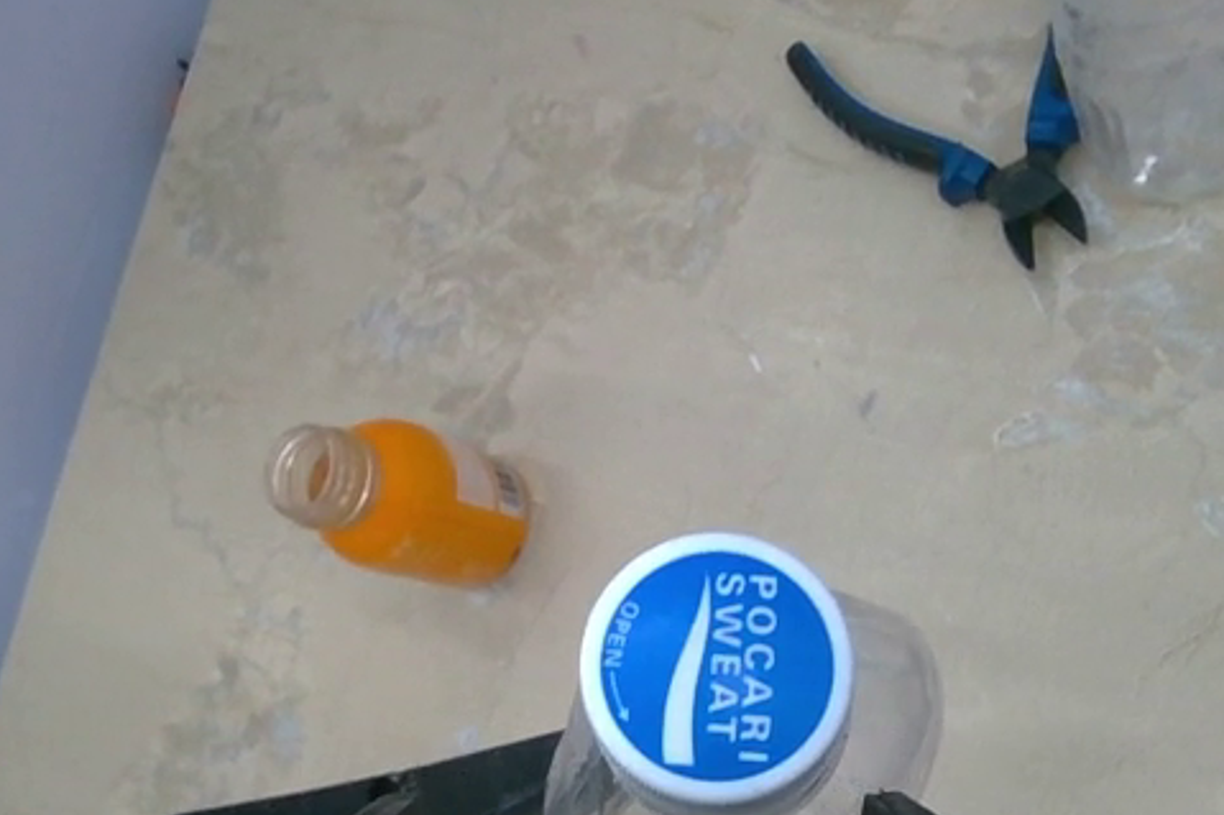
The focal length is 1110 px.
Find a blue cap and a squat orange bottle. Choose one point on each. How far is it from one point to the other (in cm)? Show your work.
Blue cap: pixel (714, 665), depth ≈ 11.8 cm
Squat orange bottle: pixel (405, 499), depth ≈ 43.5 cm
Offset across the image ≈ 11.1 cm
Depth offset = 43.5 - 11.8 = 31.7 cm
Distance = √(offset across the image² + depth offset²) = √(11.1² + 31.7²) = 33.6 cm
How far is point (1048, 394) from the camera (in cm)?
41.4
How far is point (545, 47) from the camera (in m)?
0.545
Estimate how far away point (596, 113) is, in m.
0.526
